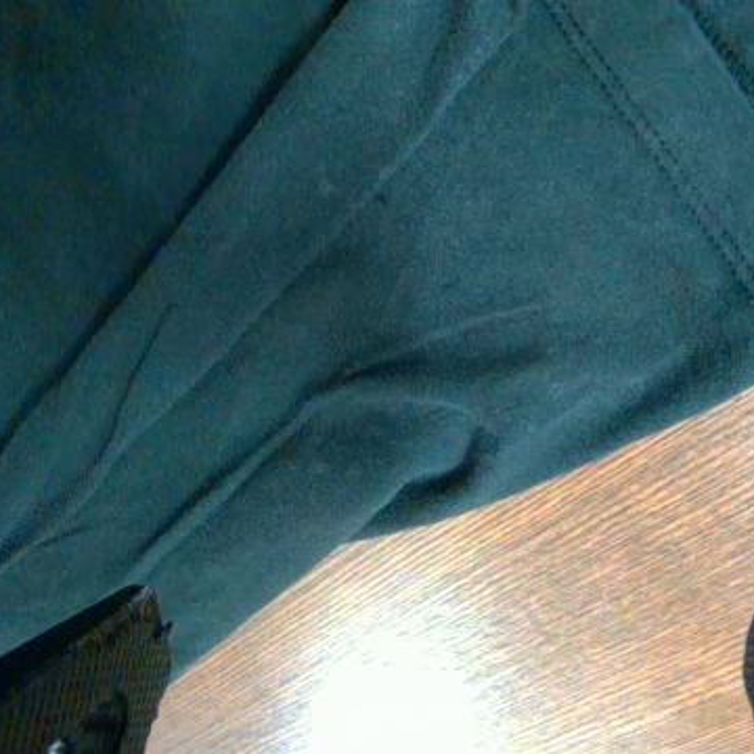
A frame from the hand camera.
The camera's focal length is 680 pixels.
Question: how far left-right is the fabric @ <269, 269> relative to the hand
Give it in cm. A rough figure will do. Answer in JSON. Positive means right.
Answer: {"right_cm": -6}

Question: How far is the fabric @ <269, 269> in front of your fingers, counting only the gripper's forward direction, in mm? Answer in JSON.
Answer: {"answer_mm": 137}

